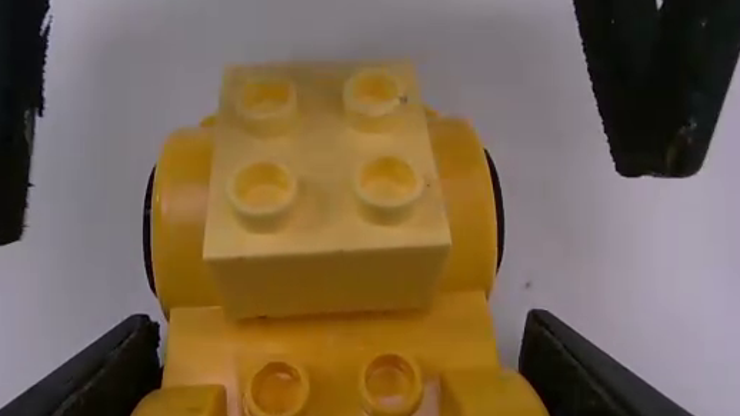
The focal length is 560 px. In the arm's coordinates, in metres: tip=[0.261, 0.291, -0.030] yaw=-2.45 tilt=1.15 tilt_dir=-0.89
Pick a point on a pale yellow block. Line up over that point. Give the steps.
Pale yellow block: at (323, 197)
Spot straight below the gripper: (341, 345)
Error right in the image ≈ -0.002 m
Error up in the image ≈ 0.008 m
Image right, in the arm's axes = (cos(yaw), sin(yaw)) = (cos(-2.45), sin(-2.45)) = (-0.770, -0.638)
Image up, in the arm's axes = (-sin(yaw), cos(yaw)) = (0.638, -0.770)
Move = error right × image right + error up × image up = -0.002 × (-0.770, -0.638) + 0.008 × (0.638, -0.770) = (0.007, -0.005) m
Target = tip + move = (0.261, 0.291) + (0.007, -0.005) = (0.268, 0.286) m
Length of the move = √(0.007² + (-0.005)²) = 0.009 m
Lined up before the move (within 0.02 m)? 0.009 < 0.02, so yes
